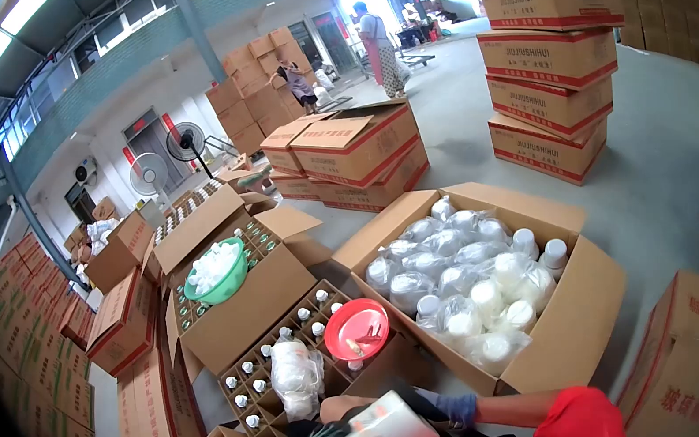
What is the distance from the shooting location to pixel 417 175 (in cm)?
177.0

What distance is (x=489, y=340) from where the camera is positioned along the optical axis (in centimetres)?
57.8

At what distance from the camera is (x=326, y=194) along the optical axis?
2.020 m

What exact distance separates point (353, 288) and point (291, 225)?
0.446m

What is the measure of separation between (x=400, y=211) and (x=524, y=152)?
2.998 ft

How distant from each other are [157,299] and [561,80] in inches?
111.69

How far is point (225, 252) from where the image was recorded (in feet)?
3.614

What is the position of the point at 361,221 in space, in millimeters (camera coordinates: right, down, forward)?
(74, 17, 1686)

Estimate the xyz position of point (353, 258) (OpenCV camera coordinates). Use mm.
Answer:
(16, 167, 1114)

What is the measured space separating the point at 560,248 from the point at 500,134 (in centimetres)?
104.2

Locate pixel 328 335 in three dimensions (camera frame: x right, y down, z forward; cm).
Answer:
(-7.6, 41.1, 89.1)

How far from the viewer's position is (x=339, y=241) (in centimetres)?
157.8

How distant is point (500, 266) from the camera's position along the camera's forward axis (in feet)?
2.442

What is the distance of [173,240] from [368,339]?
137.4 cm

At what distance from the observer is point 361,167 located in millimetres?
1430

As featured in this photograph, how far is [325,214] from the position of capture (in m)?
1.908

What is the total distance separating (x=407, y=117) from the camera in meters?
1.547

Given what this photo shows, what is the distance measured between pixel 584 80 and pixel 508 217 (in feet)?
2.490
